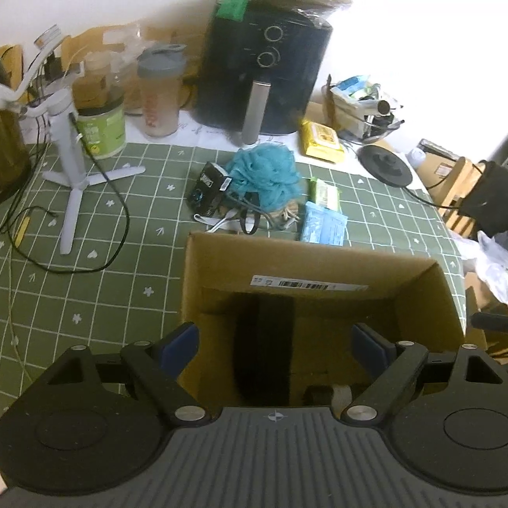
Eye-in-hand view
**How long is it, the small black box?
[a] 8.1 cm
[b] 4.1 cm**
a

